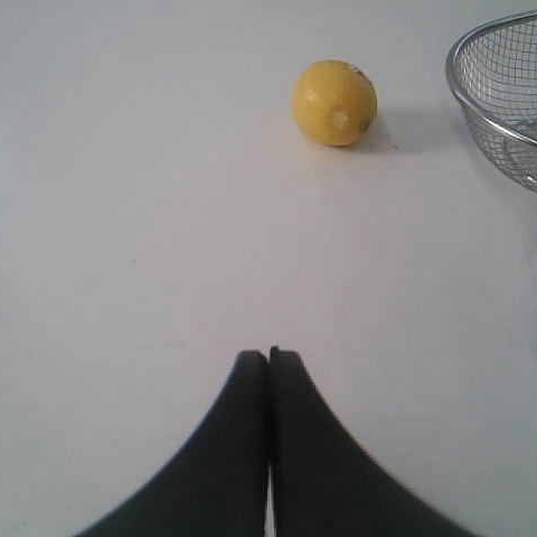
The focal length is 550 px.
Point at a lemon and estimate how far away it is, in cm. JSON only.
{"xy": [335, 103], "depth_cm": 36.2}
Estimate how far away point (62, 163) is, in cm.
40.6
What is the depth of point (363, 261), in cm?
32.5
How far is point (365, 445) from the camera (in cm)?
24.1
